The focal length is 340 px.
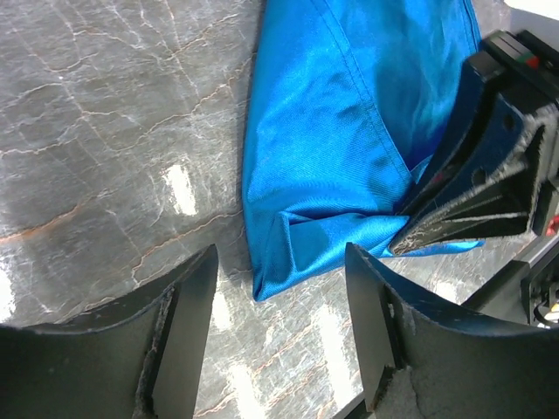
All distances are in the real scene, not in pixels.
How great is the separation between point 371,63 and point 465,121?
7.4 cm

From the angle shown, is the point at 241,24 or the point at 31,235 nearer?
the point at 31,235

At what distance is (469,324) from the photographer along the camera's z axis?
6.6 cm

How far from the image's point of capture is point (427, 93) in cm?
25.2

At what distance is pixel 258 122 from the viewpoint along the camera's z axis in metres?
0.170

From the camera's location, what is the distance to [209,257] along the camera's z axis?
0.130m

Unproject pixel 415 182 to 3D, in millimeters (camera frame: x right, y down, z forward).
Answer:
(87, -19, 228)

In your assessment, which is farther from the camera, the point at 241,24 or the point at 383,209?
the point at 383,209

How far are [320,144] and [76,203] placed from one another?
0.407ft

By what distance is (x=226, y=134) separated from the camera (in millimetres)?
169

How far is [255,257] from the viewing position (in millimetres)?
177

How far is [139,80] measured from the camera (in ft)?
0.471

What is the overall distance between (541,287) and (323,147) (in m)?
0.379

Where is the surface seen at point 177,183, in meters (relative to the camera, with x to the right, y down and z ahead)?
(-0.049, -0.012, 0.157)

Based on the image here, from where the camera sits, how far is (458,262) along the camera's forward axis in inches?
12.20

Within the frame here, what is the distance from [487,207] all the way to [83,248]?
0.210 metres

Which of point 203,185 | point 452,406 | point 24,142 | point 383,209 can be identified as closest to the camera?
point 452,406

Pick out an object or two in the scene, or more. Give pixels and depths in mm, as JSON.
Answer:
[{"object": "table", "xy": [97, 131], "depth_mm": 136}]
